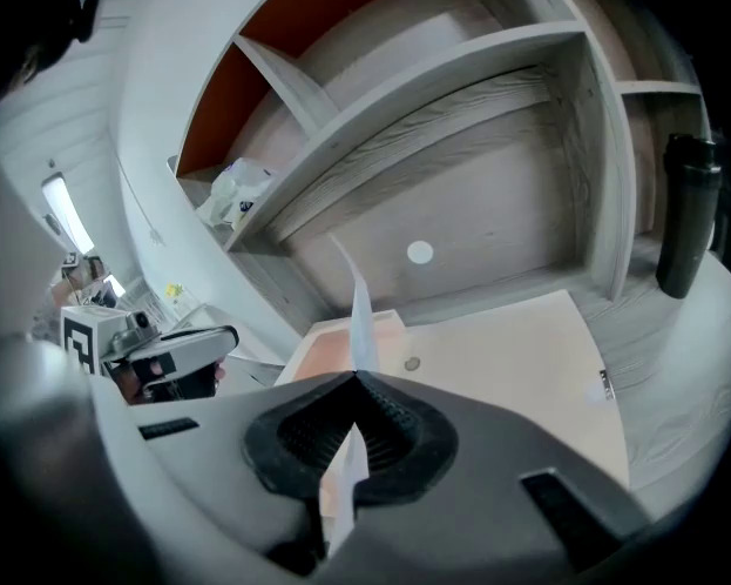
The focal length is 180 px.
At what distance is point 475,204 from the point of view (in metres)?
0.24

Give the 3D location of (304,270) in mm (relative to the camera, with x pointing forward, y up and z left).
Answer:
(460, 58, 165)

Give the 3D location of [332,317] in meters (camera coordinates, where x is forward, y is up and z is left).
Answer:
(0.529, -0.077, 0.099)

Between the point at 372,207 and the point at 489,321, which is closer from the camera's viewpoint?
the point at 489,321

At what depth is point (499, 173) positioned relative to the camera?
0.20 meters

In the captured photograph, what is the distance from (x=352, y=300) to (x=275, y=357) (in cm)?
100.9

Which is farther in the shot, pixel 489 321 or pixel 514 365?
pixel 489 321

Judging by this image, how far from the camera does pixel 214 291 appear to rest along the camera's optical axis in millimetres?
820

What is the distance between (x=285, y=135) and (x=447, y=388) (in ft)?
1.67

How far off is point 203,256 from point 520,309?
108.3 cm

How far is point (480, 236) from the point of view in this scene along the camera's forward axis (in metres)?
0.27

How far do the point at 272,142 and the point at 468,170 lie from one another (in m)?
0.36

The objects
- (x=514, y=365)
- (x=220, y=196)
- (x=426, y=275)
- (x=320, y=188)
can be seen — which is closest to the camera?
(x=514, y=365)

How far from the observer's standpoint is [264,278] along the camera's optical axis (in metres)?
0.37

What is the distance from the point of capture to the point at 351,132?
155mm

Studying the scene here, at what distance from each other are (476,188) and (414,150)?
4.40 inches

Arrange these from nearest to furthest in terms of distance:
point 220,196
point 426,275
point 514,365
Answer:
point 514,365 < point 220,196 < point 426,275

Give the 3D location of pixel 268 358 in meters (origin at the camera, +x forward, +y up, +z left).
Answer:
(1.244, -0.527, 0.759)

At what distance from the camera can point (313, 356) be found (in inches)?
14.70

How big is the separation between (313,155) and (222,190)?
17.7 centimetres

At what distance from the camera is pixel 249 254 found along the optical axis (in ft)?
1.15

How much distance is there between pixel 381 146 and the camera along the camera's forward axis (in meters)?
0.22

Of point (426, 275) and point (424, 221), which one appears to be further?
point (426, 275)
